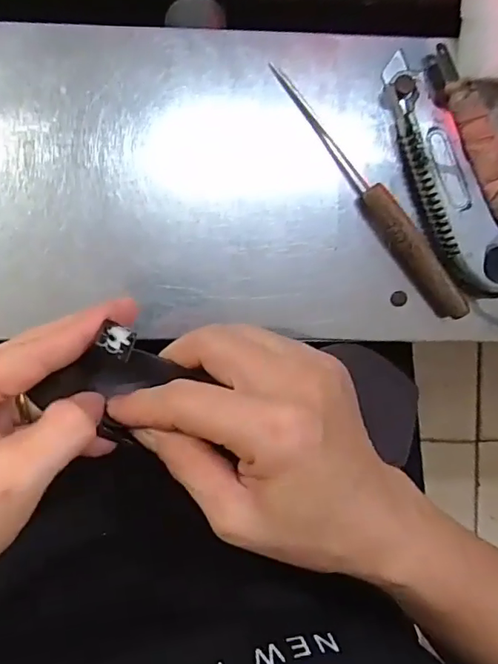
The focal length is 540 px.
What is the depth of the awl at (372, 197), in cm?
34.2
